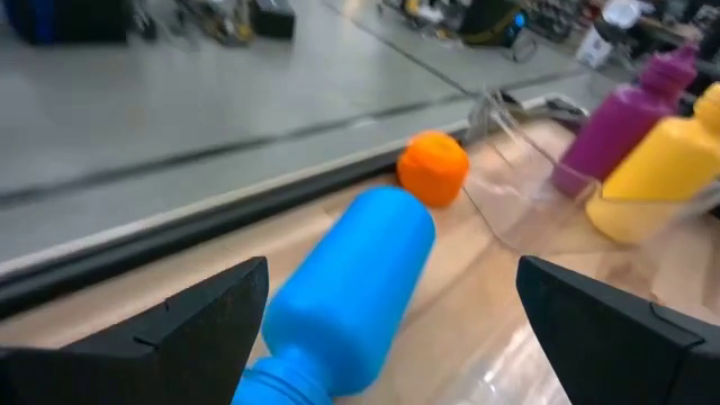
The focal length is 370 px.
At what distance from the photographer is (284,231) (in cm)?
30.4

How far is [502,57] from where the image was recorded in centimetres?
382.5

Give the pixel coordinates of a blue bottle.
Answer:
(354, 280)

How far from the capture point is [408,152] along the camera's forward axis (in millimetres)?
371

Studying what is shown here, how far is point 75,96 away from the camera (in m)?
1.670

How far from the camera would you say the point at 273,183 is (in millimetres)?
328

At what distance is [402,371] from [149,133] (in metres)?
1.744

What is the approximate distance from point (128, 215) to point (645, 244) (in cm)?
143.3

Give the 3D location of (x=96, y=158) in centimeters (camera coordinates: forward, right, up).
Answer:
(142.2, -105.4, 19.2)

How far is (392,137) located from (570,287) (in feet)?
6.753

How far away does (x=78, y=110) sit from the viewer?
5.257 ft

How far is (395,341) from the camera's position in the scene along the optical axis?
0.843 feet

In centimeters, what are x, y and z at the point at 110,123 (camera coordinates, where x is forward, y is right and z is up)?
(159.6, -111.8, 36.9)

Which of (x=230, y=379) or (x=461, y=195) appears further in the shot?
(x=461, y=195)

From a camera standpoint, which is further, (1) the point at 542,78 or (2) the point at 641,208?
(1) the point at 542,78

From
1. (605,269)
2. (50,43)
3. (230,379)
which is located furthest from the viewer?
(50,43)

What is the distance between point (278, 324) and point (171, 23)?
2984 millimetres

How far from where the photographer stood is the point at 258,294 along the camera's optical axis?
98 millimetres
